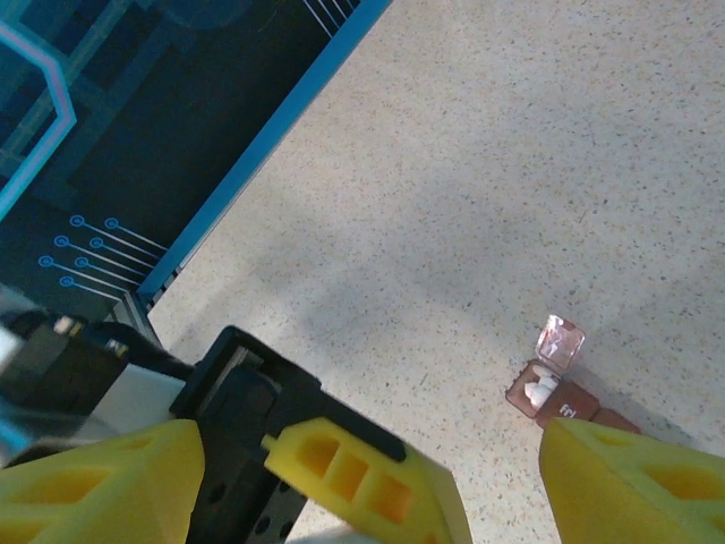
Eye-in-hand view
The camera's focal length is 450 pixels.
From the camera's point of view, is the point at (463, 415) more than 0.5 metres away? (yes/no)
No.
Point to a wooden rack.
This photo doesn't show any wooden rack.
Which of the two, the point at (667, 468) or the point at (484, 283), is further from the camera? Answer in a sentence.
That would be the point at (484, 283).
